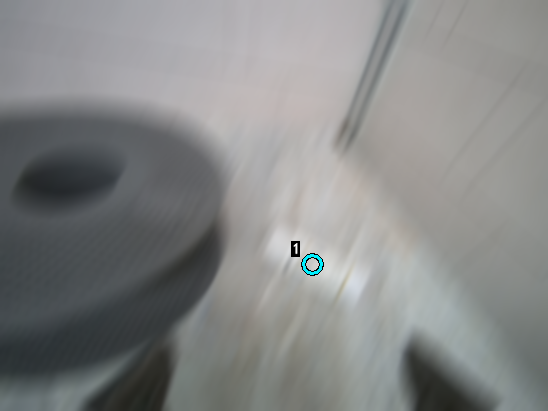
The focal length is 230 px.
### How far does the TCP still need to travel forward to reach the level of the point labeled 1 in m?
0.103 metres

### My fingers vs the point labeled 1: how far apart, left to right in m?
right: 0.025 metres

